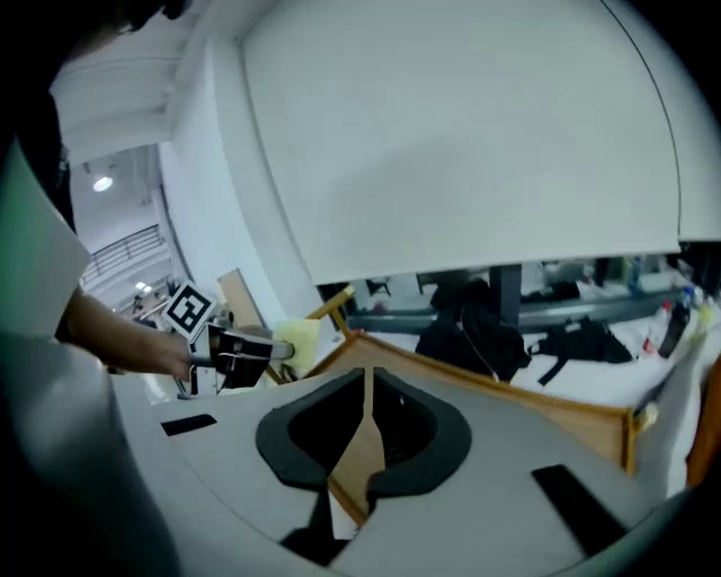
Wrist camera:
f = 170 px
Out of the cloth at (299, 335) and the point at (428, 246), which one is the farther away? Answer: The point at (428, 246)
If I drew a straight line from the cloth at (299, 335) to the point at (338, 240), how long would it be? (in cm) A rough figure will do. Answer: 51 cm
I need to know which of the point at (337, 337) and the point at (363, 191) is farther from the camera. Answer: The point at (337, 337)
